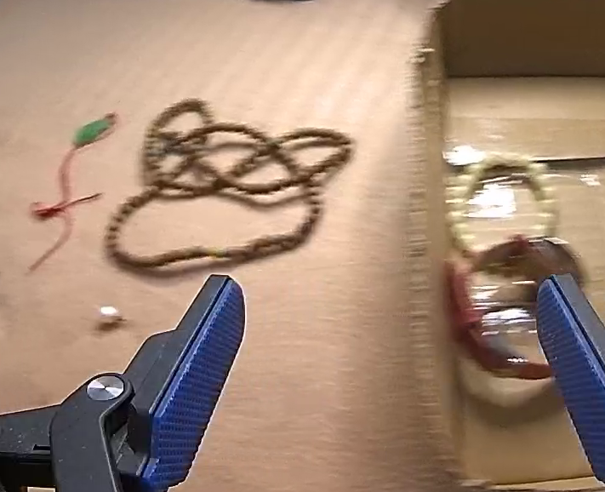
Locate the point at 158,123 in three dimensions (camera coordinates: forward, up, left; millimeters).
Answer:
(332, 77, 97)

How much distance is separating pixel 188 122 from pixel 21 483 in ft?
0.94

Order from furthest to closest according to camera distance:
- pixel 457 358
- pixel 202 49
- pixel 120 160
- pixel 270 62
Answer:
pixel 202 49
pixel 270 62
pixel 120 160
pixel 457 358

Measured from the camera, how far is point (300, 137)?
0.30m

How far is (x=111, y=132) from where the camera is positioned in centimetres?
34.5

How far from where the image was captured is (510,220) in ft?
0.78

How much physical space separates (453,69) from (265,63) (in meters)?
0.14

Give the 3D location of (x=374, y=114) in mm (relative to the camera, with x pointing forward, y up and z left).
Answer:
(305, 79, -43)

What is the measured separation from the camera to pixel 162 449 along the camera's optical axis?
0.08 metres

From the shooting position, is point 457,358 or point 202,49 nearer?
point 457,358

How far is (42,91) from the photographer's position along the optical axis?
0.40 meters

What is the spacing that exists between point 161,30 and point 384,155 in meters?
0.26

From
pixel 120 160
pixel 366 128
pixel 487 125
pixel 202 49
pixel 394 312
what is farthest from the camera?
pixel 202 49

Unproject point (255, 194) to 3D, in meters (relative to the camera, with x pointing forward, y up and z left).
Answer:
(0.286, 0.028, 0.026)

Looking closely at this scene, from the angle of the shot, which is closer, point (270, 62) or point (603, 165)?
point (603, 165)

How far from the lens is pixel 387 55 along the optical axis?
13.39 inches

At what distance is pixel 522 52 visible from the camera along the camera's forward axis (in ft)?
0.93

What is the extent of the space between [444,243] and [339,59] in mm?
188

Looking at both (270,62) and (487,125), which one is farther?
(270,62)

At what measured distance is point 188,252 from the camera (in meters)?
0.26

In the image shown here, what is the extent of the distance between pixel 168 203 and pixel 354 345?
0.14 m

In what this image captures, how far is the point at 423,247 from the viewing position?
0.17 m

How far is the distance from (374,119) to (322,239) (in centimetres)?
9.0
